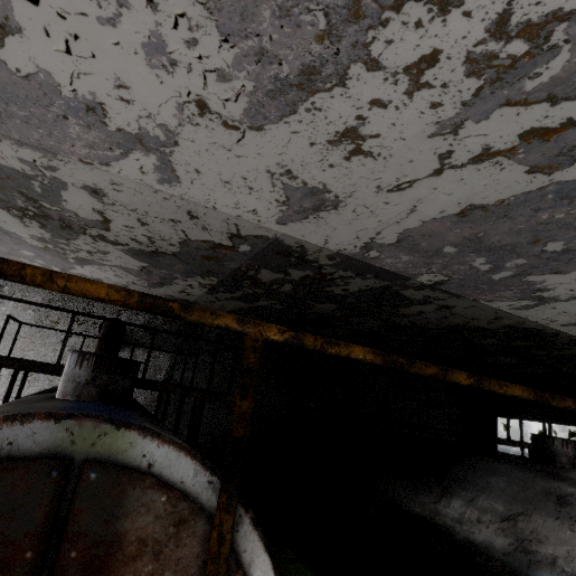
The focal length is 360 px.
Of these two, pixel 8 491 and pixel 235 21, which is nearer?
pixel 8 491

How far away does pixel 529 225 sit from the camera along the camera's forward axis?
527cm

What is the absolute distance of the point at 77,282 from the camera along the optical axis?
2106 mm

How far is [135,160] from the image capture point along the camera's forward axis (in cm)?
492

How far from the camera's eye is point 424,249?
6444mm

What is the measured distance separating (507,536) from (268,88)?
694 centimetres

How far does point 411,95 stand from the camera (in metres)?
3.40

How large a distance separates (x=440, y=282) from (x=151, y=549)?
279 inches

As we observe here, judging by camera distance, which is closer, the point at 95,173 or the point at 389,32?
the point at 389,32

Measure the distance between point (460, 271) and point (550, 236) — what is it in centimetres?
177

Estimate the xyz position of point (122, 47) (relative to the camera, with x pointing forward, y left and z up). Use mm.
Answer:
(3218, 1559, 2257)

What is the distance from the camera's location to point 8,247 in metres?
9.73

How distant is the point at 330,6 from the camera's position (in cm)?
270

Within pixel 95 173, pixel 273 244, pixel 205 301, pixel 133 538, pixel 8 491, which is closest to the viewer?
pixel 8 491

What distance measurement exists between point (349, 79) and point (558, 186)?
291cm

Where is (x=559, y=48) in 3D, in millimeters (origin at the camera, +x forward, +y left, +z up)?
(2854, -2073, 1843)

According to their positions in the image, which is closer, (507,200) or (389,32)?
(389,32)

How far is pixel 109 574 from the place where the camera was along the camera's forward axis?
7.27 ft

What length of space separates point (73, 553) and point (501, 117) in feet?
16.0

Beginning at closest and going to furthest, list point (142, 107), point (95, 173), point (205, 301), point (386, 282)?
point (142, 107) < point (95, 173) < point (386, 282) < point (205, 301)

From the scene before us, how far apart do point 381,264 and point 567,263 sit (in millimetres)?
2950

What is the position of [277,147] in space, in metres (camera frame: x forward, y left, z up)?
(4.30, 0.14, 1.71)

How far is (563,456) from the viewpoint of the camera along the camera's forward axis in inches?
255
